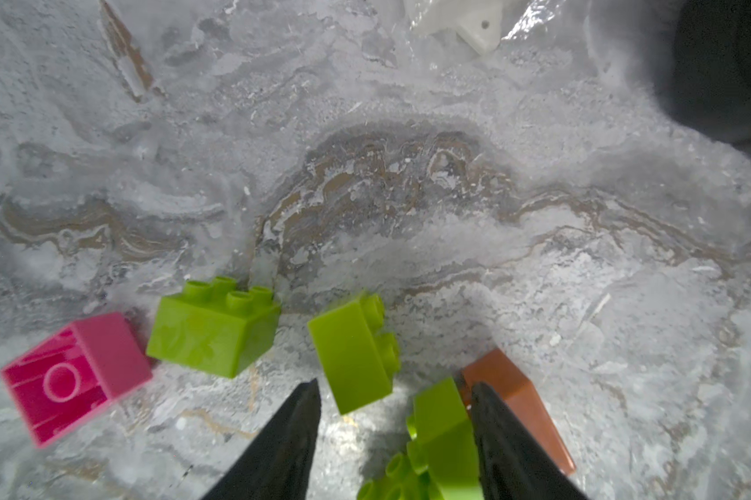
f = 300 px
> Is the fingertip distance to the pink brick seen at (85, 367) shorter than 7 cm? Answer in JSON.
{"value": false}
